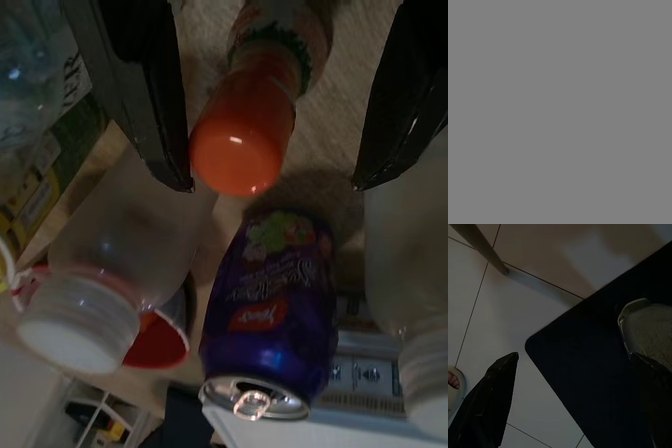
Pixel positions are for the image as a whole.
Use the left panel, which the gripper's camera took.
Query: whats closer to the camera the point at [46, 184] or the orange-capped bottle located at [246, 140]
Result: The orange-capped bottle located at [246, 140].
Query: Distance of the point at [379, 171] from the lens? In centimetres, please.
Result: 9.4 centimetres.
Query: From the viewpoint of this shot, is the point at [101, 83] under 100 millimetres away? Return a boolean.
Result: True
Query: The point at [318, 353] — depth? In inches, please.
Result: 6.2 inches.
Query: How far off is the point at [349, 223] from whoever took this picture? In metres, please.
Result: 0.213 metres.
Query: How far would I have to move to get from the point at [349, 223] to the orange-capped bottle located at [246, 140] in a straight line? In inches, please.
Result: 5.8 inches.
